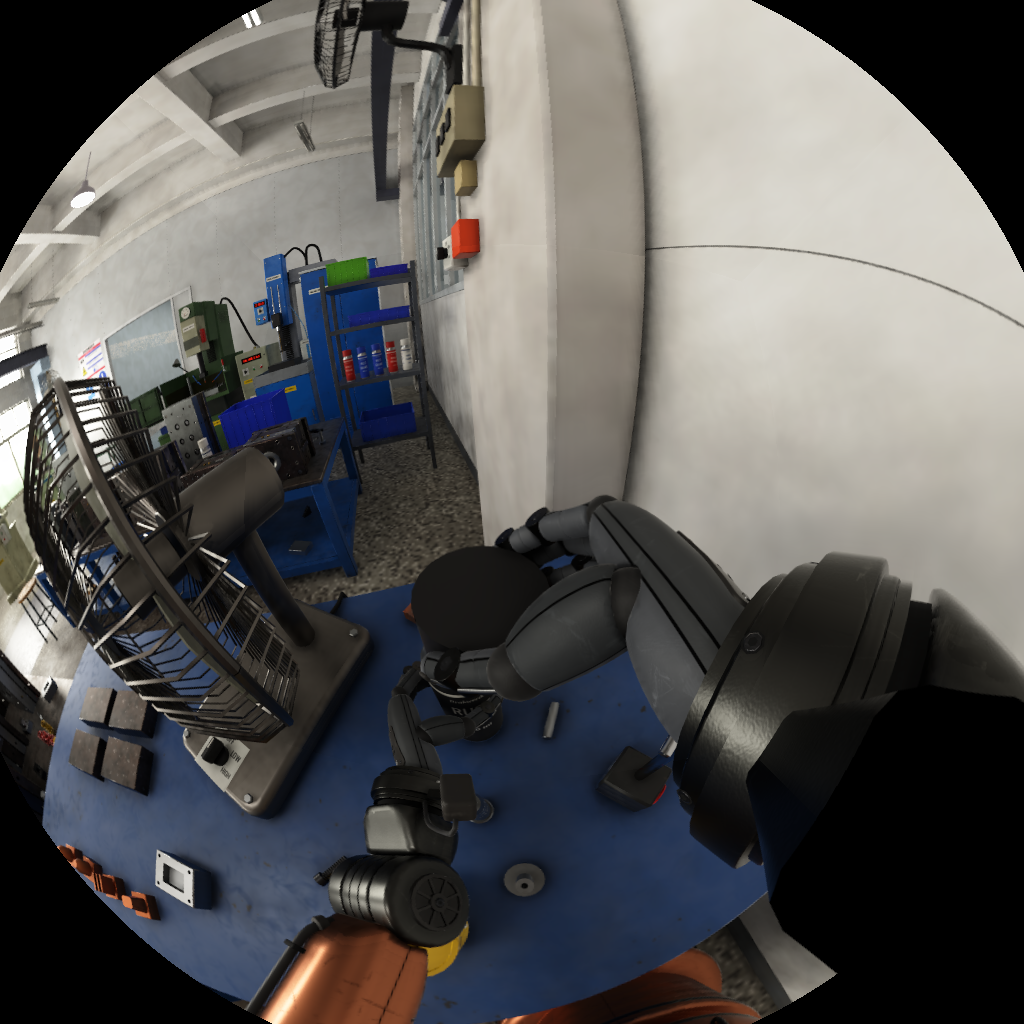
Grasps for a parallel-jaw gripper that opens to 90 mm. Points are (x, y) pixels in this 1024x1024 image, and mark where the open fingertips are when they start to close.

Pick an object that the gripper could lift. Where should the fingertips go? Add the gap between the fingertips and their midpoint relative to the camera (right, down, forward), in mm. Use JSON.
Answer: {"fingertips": [[192, 856], [197, 911]], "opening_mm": 84, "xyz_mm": [-389, 455, 82]}

